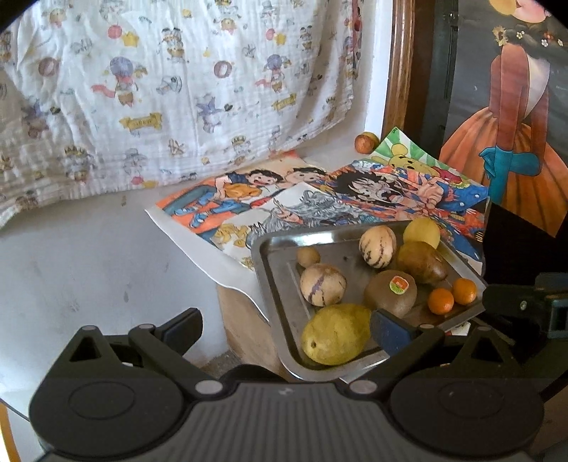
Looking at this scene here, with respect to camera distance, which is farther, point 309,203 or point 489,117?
point 489,117

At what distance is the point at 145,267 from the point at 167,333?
1.560 feet

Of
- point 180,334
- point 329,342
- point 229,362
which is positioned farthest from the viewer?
point 229,362

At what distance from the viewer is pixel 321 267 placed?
27.6 cm

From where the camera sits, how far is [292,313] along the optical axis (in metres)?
0.27

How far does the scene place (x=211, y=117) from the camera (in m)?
0.43

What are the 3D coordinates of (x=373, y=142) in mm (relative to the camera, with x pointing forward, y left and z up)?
(781, -288, 341)

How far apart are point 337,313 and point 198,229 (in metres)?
0.27

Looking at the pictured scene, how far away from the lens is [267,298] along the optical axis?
0.891ft

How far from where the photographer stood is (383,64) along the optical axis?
678 mm

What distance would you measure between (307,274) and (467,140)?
0.93 meters

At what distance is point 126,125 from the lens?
1.090 feet

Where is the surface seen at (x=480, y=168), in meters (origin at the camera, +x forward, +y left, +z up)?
(0.774, -0.742, 0.298)

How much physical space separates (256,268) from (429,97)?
0.98 meters

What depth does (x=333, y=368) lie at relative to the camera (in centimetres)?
21.6

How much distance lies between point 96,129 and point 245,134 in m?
0.29

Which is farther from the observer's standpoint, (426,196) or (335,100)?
(335,100)

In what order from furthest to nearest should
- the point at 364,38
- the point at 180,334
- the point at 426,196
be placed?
1. the point at 364,38
2. the point at 426,196
3. the point at 180,334

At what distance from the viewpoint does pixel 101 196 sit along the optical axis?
0.38 meters

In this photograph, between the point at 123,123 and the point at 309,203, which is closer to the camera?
the point at 123,123

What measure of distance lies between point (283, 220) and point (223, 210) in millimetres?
106

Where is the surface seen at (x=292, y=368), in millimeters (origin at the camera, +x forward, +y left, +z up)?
(219, -6, -109)

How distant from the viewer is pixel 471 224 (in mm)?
450
